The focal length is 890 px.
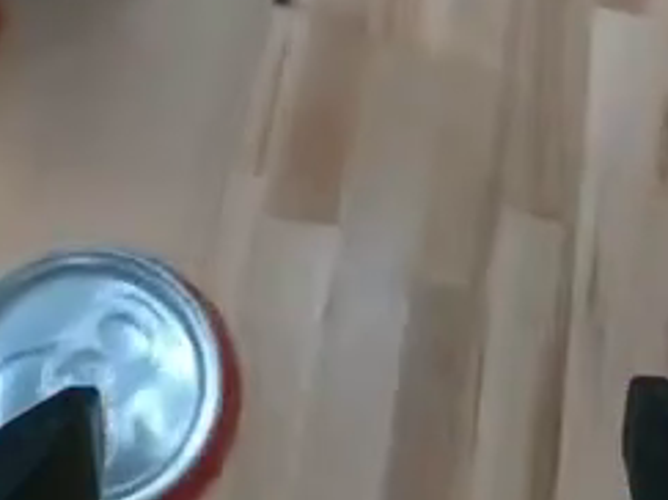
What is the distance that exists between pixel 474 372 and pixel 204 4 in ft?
0.77

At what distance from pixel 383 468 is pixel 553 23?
282 millimetres

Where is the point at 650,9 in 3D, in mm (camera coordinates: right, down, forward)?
(189, -145, 554)

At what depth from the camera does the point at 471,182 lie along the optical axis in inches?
19.67

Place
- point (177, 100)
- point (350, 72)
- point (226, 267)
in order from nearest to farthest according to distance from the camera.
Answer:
point (177, 100) → point (226, 267) → point (350, 72)

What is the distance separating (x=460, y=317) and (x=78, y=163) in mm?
235

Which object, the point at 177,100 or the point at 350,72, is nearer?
the point at 177,100

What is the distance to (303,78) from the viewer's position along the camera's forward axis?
1.651 ft

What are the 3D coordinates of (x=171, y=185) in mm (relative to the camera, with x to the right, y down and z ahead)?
(-58, -23, 314)

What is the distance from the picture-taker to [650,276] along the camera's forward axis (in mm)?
499

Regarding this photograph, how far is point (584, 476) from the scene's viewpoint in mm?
457

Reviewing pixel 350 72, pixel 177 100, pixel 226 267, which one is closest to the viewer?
pixel 177 100

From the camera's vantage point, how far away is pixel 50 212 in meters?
0.30

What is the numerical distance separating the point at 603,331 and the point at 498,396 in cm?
7.0

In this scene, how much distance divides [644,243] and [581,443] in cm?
12.0

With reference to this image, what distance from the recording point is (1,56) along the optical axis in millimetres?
318

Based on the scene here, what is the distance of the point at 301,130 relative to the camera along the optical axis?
493mm

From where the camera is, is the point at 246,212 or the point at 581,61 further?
the point at 581,61

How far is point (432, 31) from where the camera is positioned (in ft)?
1.73

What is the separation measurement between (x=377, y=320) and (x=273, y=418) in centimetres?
7.5

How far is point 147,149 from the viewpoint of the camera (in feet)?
1.04

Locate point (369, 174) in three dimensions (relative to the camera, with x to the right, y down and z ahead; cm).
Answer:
(1.8, -4.1, 49.1)
